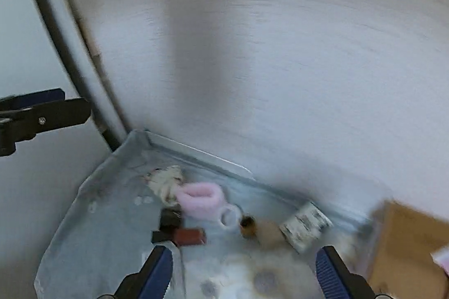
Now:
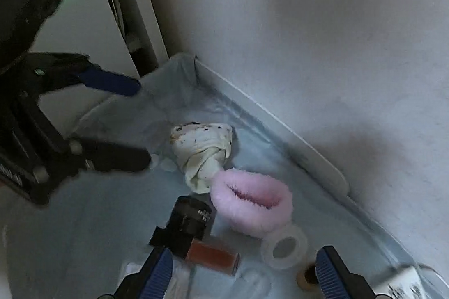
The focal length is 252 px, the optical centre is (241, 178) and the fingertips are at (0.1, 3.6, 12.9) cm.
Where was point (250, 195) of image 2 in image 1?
[198, 193]
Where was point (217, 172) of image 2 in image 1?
[178, 189]
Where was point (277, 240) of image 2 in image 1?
[221, 213]
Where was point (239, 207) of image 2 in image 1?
[195, 201]
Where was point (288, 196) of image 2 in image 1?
[220, 188]
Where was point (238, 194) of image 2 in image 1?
[191, 195]
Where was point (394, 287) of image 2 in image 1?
[300, 216]
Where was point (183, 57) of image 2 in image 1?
[137, 131]
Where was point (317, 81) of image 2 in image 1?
[211, 124]
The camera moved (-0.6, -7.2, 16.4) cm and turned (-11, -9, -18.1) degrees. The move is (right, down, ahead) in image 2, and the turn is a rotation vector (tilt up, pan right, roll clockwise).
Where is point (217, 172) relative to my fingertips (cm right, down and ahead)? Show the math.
Match in image 1: (178, 189)
Lens distortion: small
With the camera's turn undone = (178, 189) rotated by (11, 9, 18.1) degrees = (225, 128)
Disparity in y = 128 − 172 = -44 px
Pixels from centre = 128 − 178 = -50 px
Depth = (focal length × move down − pixels from centre × move ahead) ÷ disparity = (252 × (-7.2) − (-50) × 16.4) ÷ (-44) = (-1814.4 − (-820)) ÷ (-44) = -994.4 ÷ (-44) = 22.6 cm
Right of the camera = (x − centre x) × depth ÷ focal length = (217 − 241) × 22.6 ÷ 252 = -2.2 cm
Down from the camera = (y − centre y) × depth ÷ focal length = (172 − 178) × 22.6 ÷ 252 = -0.5 cm
From the fingertips = (right, down, depth) − fingertips = (-2.2, -0.5, 22.6) − (0.1, 3.6, 12.9) = (-2.3, -4.1, 9.7) cm
Between the fingers? no
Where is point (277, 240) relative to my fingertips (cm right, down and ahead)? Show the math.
Match in image 1: (221, 213)
Lens distortion: small
With the camera's turn undone = (221, 213) rotated by (11, 9, 18.1) degrees = (258, 163)
Disparity in y = 163 − 240 = -77 px
Pixels from centre = 163 − 178 = -15 px
Depth = (focal length × move down − pixels from centre × move ahead) ÷ disparity = (252 × (-7.2) − (-15) × 16.4) ÷ (-77) = (-1814.4 − (-246)) ÷ (-77) = -1568.4 ÷ (-77) = 20.4 cm
Right of the camera ≈ 3.0 cm
Down from the camera ≈ 5.2 cm
From the fingertips = (right, down, depth) − fingertips = (3.0, 5.2, 20.4) − (0.1, 3.6, 12.9) = (2.9, 1.6, 7.5) cm
Between the fingers? no
